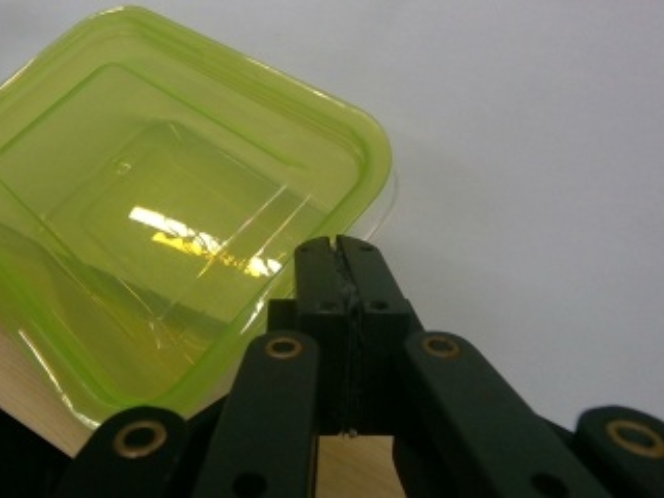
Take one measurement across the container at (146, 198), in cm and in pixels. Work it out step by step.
True span ~ 16.4 cm
Opposite edges: (7, 318), (300, 84)
Apparent span = sqrt((300 - 7)**2 + (318 - 84)**2) = 375 px
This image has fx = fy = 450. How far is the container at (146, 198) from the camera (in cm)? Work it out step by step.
Distance from the camera = focal length * true span / apparent span = 450 * 16.4 / 375 = 19.7 cm
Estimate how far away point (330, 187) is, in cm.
18.9
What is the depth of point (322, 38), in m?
0.231
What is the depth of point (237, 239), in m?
0.184
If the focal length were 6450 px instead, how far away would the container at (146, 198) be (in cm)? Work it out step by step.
Distance from the camera = focal length * true span / apparent span = 6450 * 16.4 / 375 = 282.1 cm
